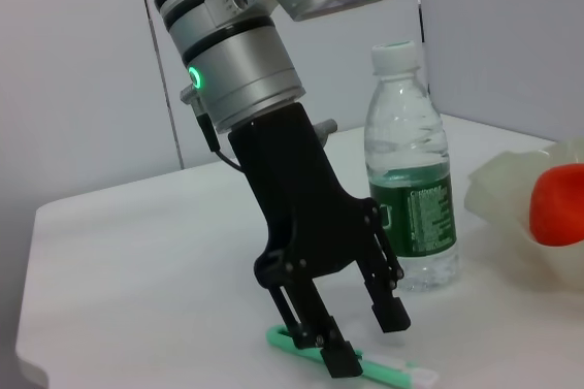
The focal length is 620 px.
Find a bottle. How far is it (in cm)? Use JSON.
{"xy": [407, 157], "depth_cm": 43.3}
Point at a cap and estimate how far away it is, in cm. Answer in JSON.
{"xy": [397, 58], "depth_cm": 42.2}
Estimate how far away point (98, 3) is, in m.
0.808
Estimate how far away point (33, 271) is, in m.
0.601
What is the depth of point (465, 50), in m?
0.868
